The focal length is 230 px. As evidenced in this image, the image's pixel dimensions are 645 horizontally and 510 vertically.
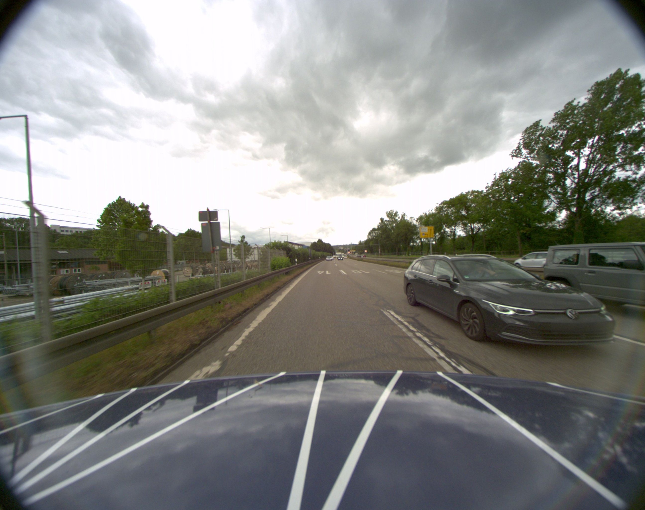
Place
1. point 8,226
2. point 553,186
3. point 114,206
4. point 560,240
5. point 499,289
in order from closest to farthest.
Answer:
point 8,226 < point 499,289 < point 553,186 < point 560,240 < point 114,206

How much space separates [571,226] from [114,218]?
80700 millimetres

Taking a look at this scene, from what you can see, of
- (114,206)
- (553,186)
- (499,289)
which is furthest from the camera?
(114,206)

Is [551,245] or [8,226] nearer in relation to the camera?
[8,226]

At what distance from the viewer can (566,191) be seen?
25.2m

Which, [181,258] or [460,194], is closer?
[181,258]

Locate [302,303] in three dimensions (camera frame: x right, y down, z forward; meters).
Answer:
(-0.74, 1.62, 7.91)

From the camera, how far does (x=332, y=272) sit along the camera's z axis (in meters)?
20.6

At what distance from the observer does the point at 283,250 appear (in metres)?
22.8

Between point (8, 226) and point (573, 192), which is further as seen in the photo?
point (573, 192)

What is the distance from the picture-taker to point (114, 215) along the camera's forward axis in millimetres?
48182

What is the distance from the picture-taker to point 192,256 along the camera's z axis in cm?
663

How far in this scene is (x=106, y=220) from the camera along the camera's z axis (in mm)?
46215

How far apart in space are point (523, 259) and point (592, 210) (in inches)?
1226

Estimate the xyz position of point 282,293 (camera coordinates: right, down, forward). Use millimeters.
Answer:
(-1863, 1614, 10274)

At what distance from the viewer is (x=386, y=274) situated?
17985 mm

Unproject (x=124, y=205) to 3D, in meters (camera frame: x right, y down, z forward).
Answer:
(-42.61, -11.05, 48.39)

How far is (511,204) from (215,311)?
33846mm

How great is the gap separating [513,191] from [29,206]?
40776 mm

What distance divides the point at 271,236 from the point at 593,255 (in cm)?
4669

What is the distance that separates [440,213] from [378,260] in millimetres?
24906

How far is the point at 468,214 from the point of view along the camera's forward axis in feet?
156

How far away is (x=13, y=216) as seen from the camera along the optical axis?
9.52ft
